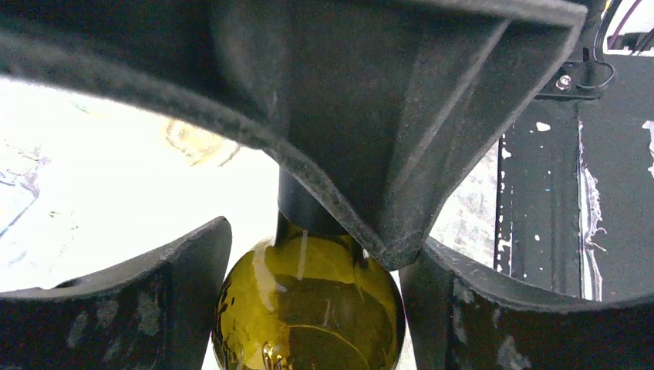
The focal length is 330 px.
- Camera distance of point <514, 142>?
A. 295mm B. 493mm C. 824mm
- A
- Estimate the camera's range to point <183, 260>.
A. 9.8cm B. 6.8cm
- A
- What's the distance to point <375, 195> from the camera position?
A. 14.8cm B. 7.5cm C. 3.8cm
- B
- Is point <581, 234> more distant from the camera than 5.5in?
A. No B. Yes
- B
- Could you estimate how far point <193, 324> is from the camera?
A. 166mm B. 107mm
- B
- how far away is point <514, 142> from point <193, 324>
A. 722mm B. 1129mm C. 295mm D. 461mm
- C
